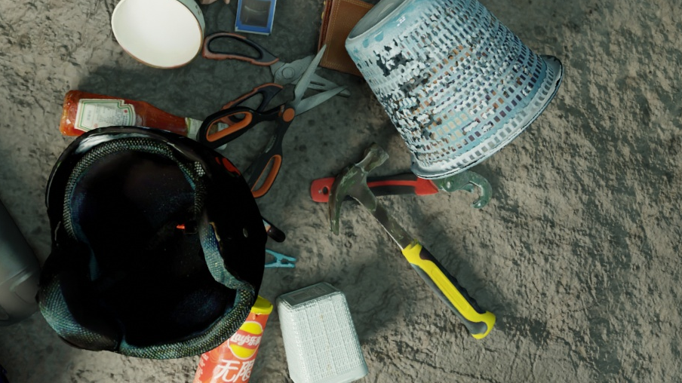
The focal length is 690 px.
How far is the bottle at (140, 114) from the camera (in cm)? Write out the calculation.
Edge pixels: (60, 116), (201, 121)
Real size parallel to the image plane ≈ 17.6 cm
Size in the image = sqrt((201 - 60)^2 + (121 - 116)^2) = 141 px
Depth = focal length * real size / size in the image = 690 * 17.6 / 141 = 86.1 cm
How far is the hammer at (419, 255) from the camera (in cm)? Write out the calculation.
Edge pixels: (363, 157), (483, 338)
Real size parallel to the image plane ≈ 29.9 cm
Size in the image = sqrt((483 - 363)^2 + (338 - 157)^2) = 217 px
Depth = focal length * real size / size in the image = 690 * 29.9 / 217 = 95.1 cm
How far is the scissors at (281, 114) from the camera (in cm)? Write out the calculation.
Edge pixels: (221, 146), (324, 45)
Real size parallel to the image plane ≈ 18.5 cm
Size in the image = sqrt((324 - 221)^2 + (146 - 45)^2) = 144 px
Depth = focal length * real size / size in the image = 690 * 18.5 / 144 = 88.6 cm
